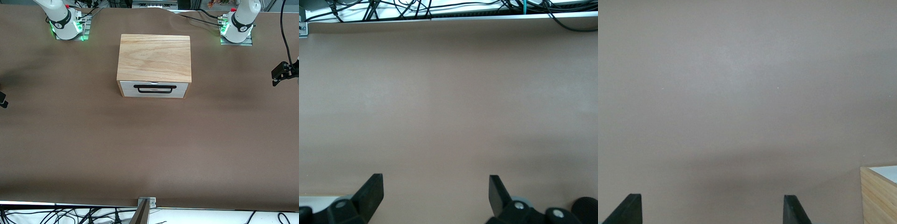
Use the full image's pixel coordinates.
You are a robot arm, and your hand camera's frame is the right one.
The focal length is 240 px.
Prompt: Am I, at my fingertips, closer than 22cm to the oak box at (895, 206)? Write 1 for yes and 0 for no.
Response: 0

